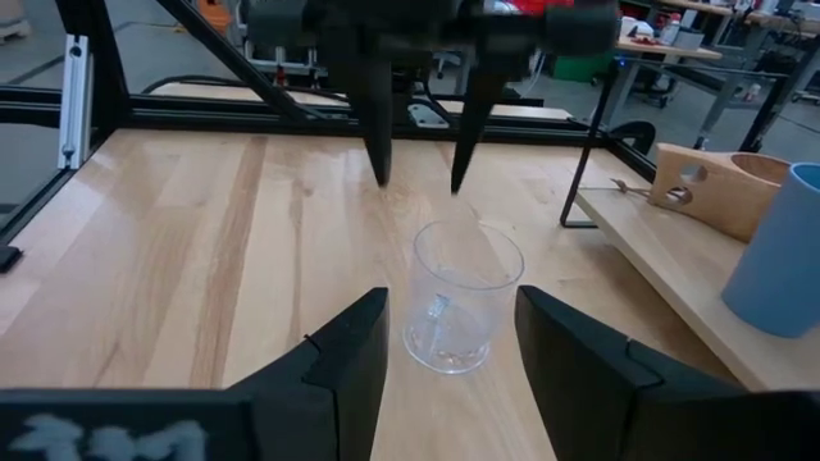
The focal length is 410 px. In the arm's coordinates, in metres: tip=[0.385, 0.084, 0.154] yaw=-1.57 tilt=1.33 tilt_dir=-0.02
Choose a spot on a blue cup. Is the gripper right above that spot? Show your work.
Blue cup: at (784, 256)
Spot straight below the gripper: below the image
Offset right in the image ≈ 0.243 m
Offset up in the image ≈ 0.136 m
Image right, in the arm's axes = (cos(yaw), sin(yaw)) = (cos(-1.57), sin(-1.57)) = (0.001, -1.000)
Image up, in the arm's axes = (-sin(yaw), cos(yaw)) = (1.000, 0.001)
Move = offset right × image right + offset up × image up = 0.243 × (0.001, -1.000) + 0.136 × (1.000, 0.001) = (0.136, -0.243) m
Target = tip + move = (0.385, 0.084) + (0.136, -0.243) = (0.521, -0.159) m
Distance to move = √(0.136² + (-0.243)²) = 0.278 m
Lined up (within 0.02 m)? 0.278 ≥ 0.02, so no
